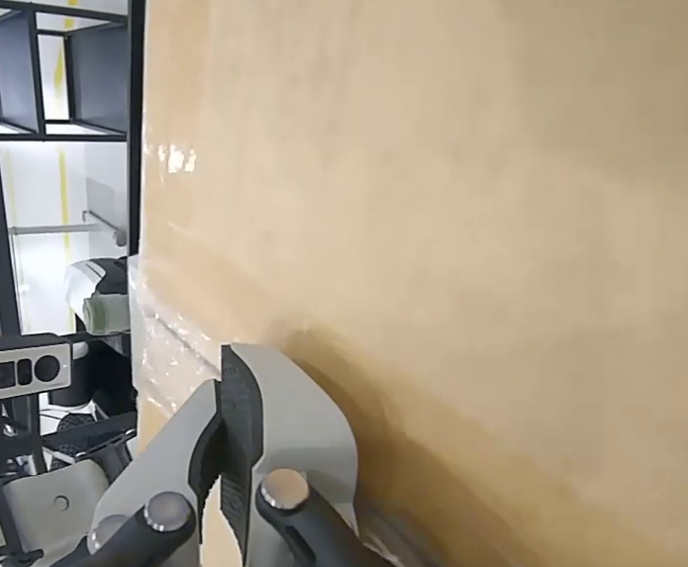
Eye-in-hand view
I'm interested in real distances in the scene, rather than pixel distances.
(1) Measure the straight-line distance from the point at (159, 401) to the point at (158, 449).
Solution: The point at (159, 401) and the point at (158, 449) are 10 cm apart.
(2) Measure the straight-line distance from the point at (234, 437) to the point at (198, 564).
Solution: The point at (234, 437) and the point at (198, 564) are 3 cm apart.
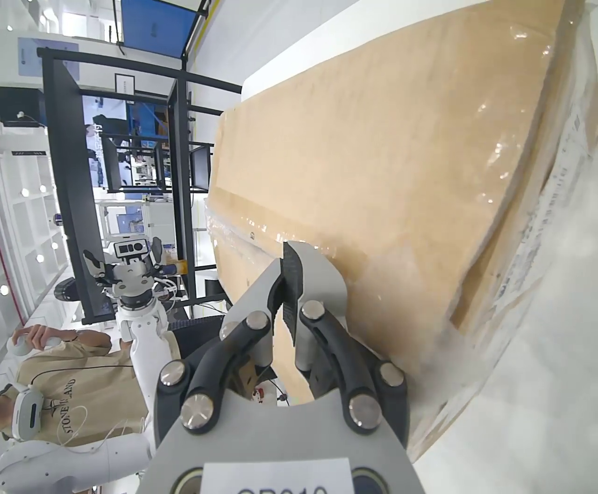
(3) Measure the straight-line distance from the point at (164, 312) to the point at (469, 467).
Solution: The point at (164, 312) and the point at (469, 467) are 60 cm apart.
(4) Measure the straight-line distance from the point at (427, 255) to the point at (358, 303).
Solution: The point at (427, 255) and the point at (358, 303) are 4 cm apart.
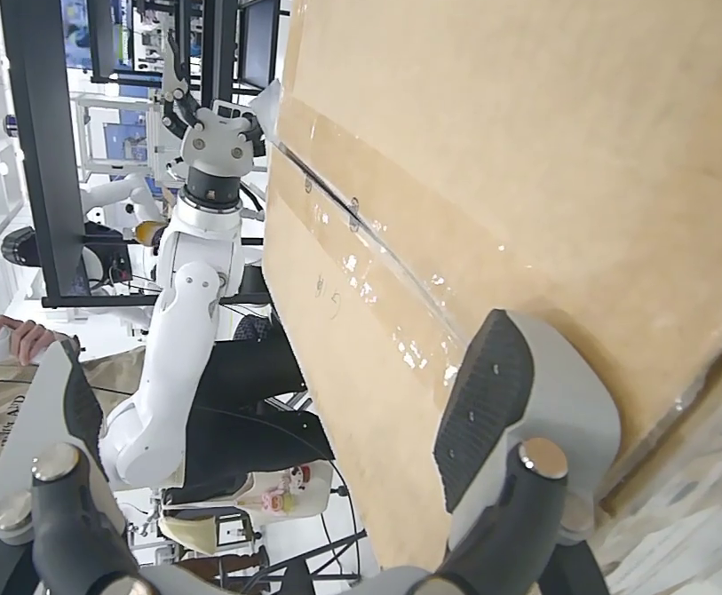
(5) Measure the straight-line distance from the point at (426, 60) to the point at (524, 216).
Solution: The point at (426, 60) and the point at (524, 216) are 7 cm apart.
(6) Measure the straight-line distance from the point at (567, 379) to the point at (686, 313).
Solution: The point at (567, 379) and the point at (686, 313) are 2 cm apart.
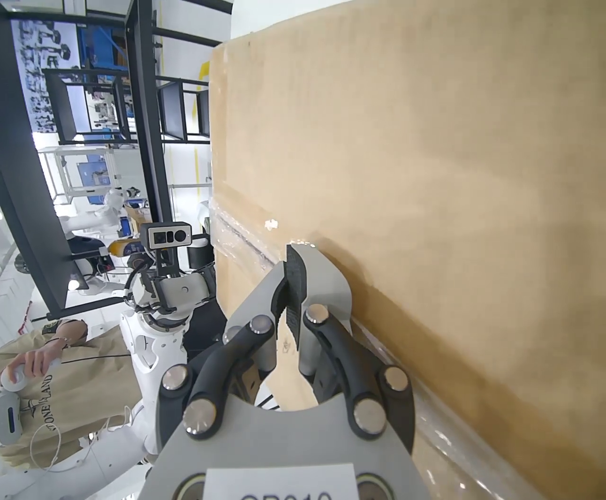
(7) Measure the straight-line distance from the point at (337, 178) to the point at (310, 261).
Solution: The point at (337, 178) and the point at (310, 261) are 5 cm apart.
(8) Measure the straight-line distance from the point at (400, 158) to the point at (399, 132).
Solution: The point at (400, 158) and the point at (399, 132) are 1 cm apart.
